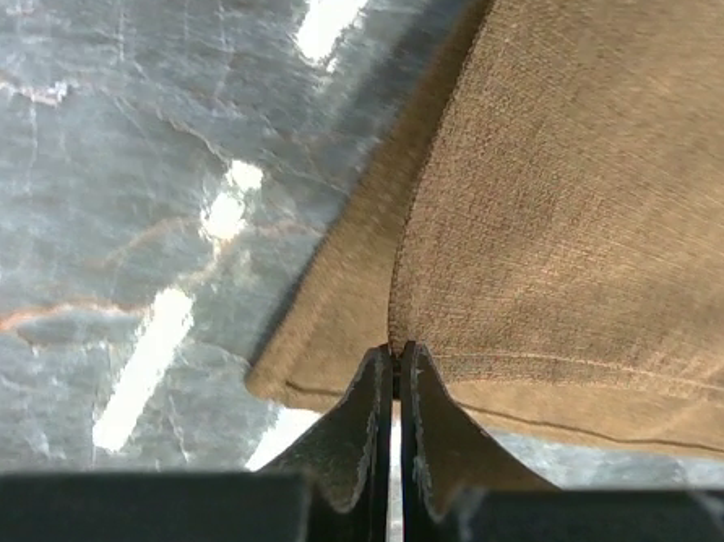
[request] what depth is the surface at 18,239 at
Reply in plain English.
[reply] Somewhere near 6.0 inches.
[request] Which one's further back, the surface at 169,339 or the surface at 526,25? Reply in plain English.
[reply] The surface at 169,339 sits farther back.
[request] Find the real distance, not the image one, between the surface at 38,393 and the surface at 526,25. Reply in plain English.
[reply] 6.5 inches or so.
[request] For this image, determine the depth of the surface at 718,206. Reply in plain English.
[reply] 8.2 inches from the camera.
